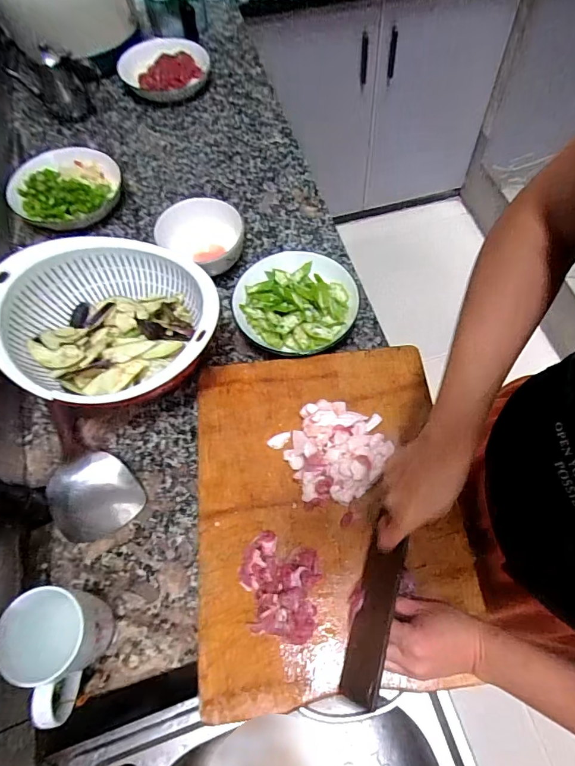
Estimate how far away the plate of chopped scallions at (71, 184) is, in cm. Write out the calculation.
Edge pixels: (6, 189), (122, 189)
Physical size ≈ 19.0 cm
Apparent size = 122 - 6 = 116 px
Focal length ≈ 440 px
Distance = focal length · physical size / apparent size = 440 · 19.0 / 116 = 72.1 cm
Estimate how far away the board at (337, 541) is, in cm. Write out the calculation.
Edge pixels: (333, 353), (330, 695)
Physical size ≈ 39.2 cm
Apparent size = √((333 - 330)² + (695 - 353)²) = 342 px
Distance = focal length · physical size / apparent size = 440 · 39.2 / 342 = 50.4 cm
